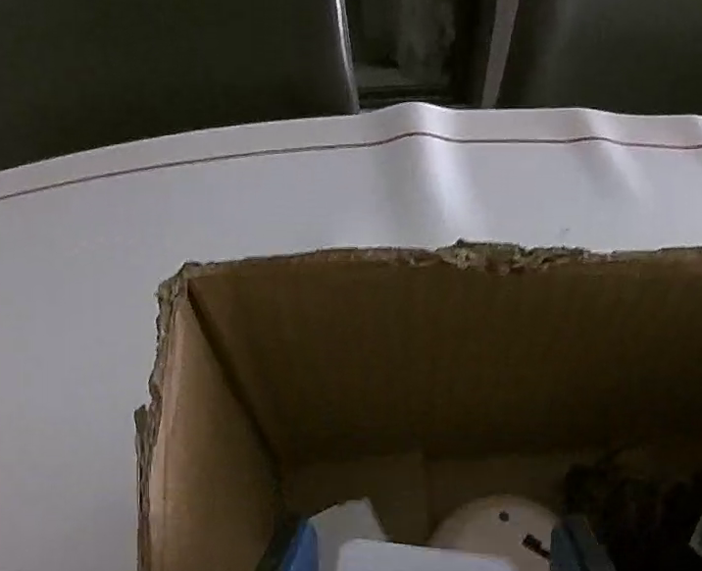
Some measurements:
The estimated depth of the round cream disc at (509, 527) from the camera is 21.6 centimetres.
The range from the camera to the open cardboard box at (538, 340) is 18.1 centimetres.
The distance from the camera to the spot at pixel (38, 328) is 33.6 centimetres.
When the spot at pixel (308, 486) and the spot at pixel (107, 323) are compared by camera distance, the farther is the spot at pixel (107, 323).
